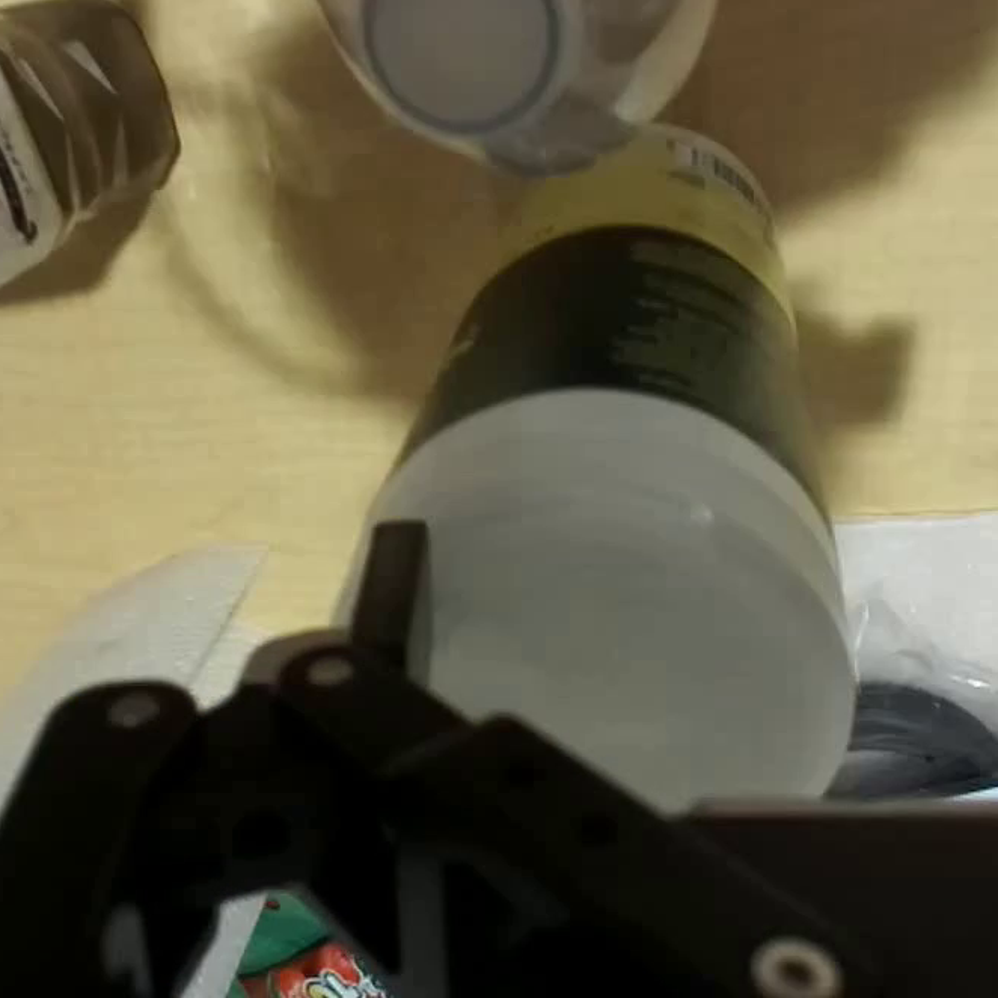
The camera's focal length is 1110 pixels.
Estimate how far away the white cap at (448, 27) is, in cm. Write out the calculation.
Physical size ≈ 2.7 cm
Opposite edges: (363, 37), (580, 13)
Size in pixels = √((580 − 363)² + (37 − 13)²) = 218 px
Distance = focal length × physical size ÷ size in pixels = 1110 × 2.7 ÷ 218 = 13.7 cm
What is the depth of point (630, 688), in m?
0.153
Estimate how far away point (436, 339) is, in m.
0.381
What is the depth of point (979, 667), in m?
0.417
